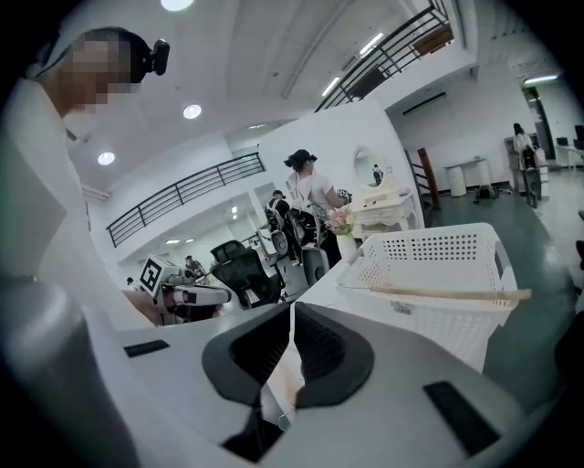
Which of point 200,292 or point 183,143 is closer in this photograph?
point 200,292

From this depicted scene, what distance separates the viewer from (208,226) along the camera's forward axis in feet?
15.26

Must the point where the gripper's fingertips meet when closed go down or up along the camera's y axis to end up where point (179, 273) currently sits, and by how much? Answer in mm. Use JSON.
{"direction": "down", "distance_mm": 30}

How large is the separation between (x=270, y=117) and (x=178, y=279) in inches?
235.11

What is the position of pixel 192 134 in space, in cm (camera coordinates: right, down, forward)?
(-338.4, -337.6, 338.4)

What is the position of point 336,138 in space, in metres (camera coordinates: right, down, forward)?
(0.712, -1.601, 1.944)

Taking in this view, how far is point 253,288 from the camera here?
1325 mm

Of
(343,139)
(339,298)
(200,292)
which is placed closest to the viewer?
(200,292)

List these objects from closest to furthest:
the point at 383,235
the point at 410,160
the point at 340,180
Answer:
the point at 383,235
the point at 410,160
the point at 340,180

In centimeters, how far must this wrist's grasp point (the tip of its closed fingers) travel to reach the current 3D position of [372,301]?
21.9

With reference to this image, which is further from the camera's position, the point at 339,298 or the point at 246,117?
the point at 246,117

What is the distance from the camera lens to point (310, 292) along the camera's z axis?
0.67m

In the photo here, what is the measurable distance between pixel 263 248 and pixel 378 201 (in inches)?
131.37

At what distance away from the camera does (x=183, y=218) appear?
3846 millimetres

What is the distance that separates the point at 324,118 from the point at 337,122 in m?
0.30

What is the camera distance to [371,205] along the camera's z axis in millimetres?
1718

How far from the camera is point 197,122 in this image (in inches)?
127.44

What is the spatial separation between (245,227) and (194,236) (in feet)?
6.35

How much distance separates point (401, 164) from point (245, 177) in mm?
4591

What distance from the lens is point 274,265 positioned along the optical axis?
158.6 cm

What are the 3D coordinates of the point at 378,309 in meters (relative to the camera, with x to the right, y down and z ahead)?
(0.172, 0.149, 0.233)

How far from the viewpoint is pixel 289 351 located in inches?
15.33

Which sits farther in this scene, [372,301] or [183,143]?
[183,143]

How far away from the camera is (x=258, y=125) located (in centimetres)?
432.5

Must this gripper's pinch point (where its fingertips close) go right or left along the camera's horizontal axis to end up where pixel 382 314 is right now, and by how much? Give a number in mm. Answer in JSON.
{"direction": "right", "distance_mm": 191}

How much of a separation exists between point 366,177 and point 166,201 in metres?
5.57

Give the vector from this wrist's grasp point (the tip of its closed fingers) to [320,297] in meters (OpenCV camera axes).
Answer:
(0.133, 0.229, 0.483)
